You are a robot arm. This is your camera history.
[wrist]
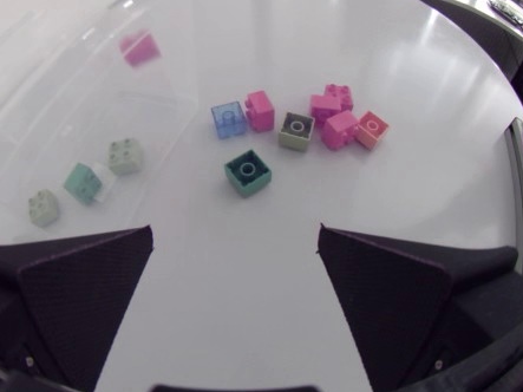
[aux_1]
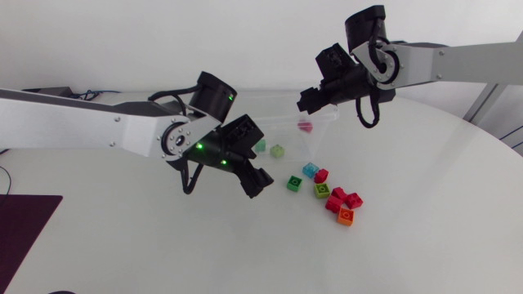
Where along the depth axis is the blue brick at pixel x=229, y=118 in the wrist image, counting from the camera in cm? Roughly 27.6 centimetres.
